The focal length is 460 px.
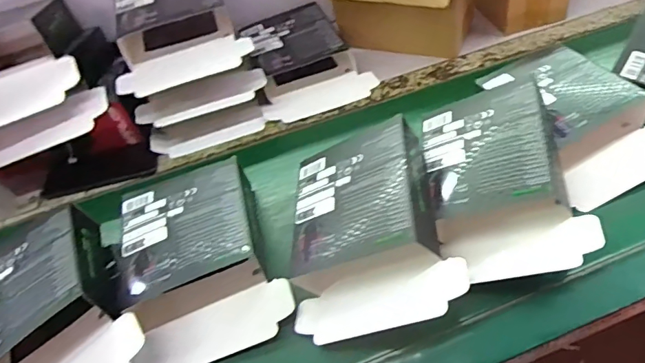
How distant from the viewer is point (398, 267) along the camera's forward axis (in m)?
0.495

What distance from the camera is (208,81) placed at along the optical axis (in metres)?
0.760

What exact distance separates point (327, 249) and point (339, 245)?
0.050ft

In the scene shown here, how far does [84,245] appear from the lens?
0.584 metres

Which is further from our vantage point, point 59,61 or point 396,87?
point 396,87

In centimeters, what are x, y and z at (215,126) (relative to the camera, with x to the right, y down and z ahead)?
(-16.5, -8.5, 78.1)

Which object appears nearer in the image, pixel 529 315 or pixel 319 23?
pixel 529 315

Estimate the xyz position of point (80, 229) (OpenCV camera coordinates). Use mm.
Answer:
(-288, 62, 604)

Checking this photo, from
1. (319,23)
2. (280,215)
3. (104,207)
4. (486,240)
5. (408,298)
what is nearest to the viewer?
(408,298)

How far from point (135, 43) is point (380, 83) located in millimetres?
396

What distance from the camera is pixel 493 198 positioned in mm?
499

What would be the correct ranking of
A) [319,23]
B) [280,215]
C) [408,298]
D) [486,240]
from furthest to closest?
[319,23] > [280,215] > [486,240] > [408,298]

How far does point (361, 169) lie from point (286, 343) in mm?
221

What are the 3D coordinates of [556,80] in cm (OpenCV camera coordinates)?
(33.9, -14.5, 63.1)

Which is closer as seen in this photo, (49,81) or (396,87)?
(49,81)

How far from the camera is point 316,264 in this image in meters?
0.511

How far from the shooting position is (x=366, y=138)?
57.5 cm

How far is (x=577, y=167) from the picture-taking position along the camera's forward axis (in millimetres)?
595

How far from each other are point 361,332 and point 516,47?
0.609 meters

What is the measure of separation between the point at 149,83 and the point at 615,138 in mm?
685

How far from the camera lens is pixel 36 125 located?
70.0cm

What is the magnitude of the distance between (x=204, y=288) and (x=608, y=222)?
1.657 ft

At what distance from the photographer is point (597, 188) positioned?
574mm
